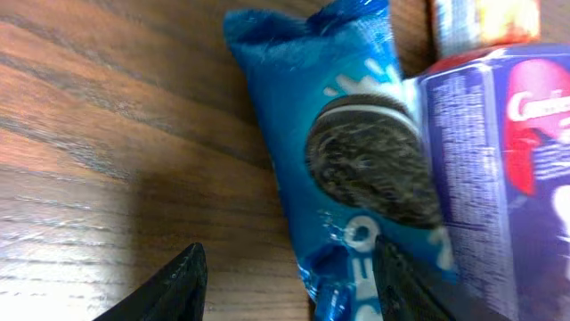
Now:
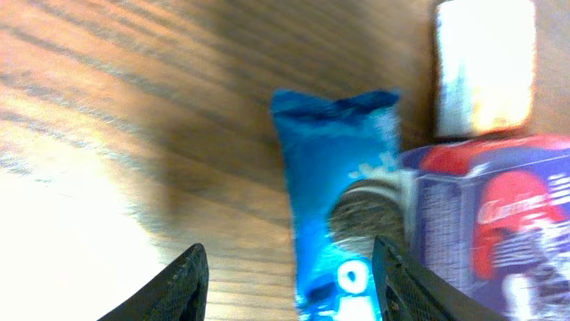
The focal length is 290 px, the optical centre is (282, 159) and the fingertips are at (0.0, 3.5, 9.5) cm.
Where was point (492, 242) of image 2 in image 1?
[530, 146]
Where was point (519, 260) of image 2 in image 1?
[567, 169]
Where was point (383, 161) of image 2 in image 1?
[372, 70]
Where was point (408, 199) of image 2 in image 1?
[416, 110]
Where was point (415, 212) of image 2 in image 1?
[427, 121]
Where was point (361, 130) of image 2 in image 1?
[342, 42]
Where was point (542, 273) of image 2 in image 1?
out of view
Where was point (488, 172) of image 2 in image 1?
[509, 56]
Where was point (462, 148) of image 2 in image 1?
[472, 49]
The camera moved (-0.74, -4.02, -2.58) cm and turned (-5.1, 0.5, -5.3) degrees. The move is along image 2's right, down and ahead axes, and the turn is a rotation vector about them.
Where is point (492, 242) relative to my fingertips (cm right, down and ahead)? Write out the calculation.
Match in image 1: (530, 146)
Lens distortion: small
Without the rotation = (530, 146) rotated by (5.1, -0.5, 5.3) degrees = (528, 143)
Shift in y = 143 - 242 = -99 px
Pixels from centre = 143 - 159 = -16 px
Depth = (focal length * move down - pixels from centre * move ahead) / shift = (290 * (-4.02) - (-16) * (-2.58)) / (-99) = (-1165.8 - 41.28) / (-99) = -1207.08 / (-99) = 12.2 cm
Right of the camera ~ 9.0 cm
Down from the camera ~ 3.5 cm
From the fingertips = (right, down, depth) - fingertips = (9.0, 3.5, 12.2) - (0.0, 3.5, 9.5) = (9.0, 0.0, 2.7) cm
Would the fingertips close on that exact spot? no
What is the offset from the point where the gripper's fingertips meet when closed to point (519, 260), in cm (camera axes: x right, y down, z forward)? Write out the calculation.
Match in image 1: (567, 169)
Lens distortion: small
Without the rotation = (567, 169) rotated by (5.1, -0.5, 5.3) degrees = (560, 169)
Shift in y = 169 - 260 = -91 px
Pixels from centre = 169 - 159 = 10 px
Depth = (focal length * move down - pixels from centre * move ahead) / shift = (290 * (-4.02) - 10 * (-2.58)) / (-91) = (-1165.8 - (-25.8)) / (-91) = -1140 / (-91) = 12.5 cm
Right of the camera ~ 10.4 cm
Down from the camera ~ 4.4 cm
From the fingertips = (right, down, depth) - fingertips = (10.4, 4.4, 12.5) - (0.0, 3.5, 9.5) = (10.4, 0.9, 3.0) cm
Would the fingertips close on that exact spot? no
